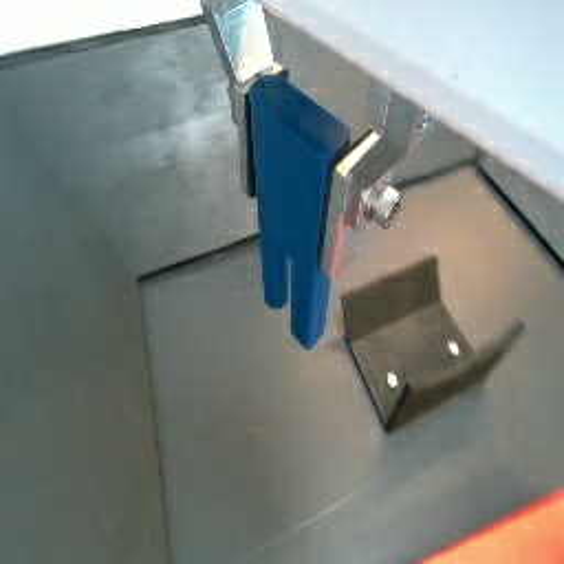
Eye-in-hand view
[request] Camera-to-spot at [327, 386] range? Answer in a sentence.
[reply] From where the picture was taken, the spot at [327, 386] is about 0.350 meters away.
[request] Give me the range from the camera to the fixture @ [419, 338]. Answer in a sentence.
[reply] From where the picture was taken, the fixture @ [419, 338] is about 0.368 meters away.
[request] Distance of the round silver screw @ [384, 210] from the lens? Answer in a sentence.
[reply] The camera is separated from the round silver screw @ [384, 210] by 0.107 meters.
[request] how far apart the fixture @ [419, 338] and the round silver screw @ [384, 210]
Answer in a sentence.
[reply] The distance separating the fixture @ [419, 338] and the round silver screw @ [384, 210] is roughly 0.294 meters.
[request] Along the viewing direction, how far away is the spot at [523, 181]? Answer in a sentence.
[reply] From the viewpoint of this photo, the spot at [523, 181] is 0.465 meters away.
[request] What's the distance from my viewpoint to the spot at [481, 503]? Answer in a sentence.
[reply] The z-distance from the camera to the spot at [481, 503] is 0.299 meters.
